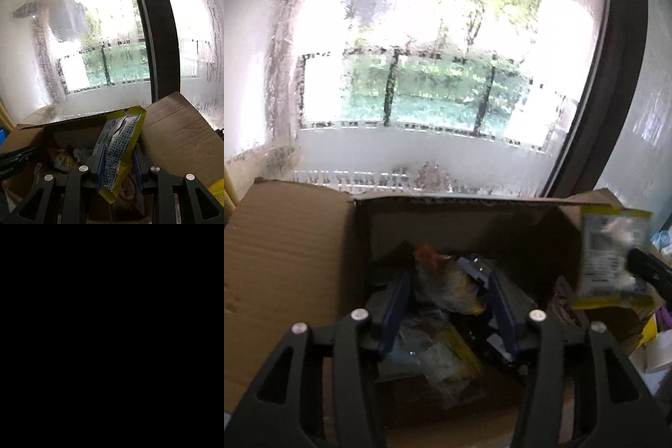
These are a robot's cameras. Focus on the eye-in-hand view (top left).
Q1. From this vantage point, how far off is the point at (67, 93)?
A1. Roughly 36.9 centimeters.

Q2. Could you figure out which of the yellow-edged snack packet located at (118, 149) and the point at (67, 208) is farther away?
A2. The yellow-edged snack packet located at (118, 149).

Q3. Please report the distance between the lens and the point at (196, 95).
A3. Roughly 27.9 centimeters.

Q4. Quick one: the point at (167, 142) nearer the lens than the point at (75, 42)? True or false?
A4. True.

Q5. Estimate the distance that separates the yellow-edged snack packet located at (118, 149) and the point at (67, 208).
A5. Roughly 7.9 centimeters.

Q6. please estimate depth for the point at (189, 57)
A6. Roughly 23.0 centimeters.

Q7. What distance separates the point at (130, 94) from the camera?
A7. Roughly 35.1 centimeters.

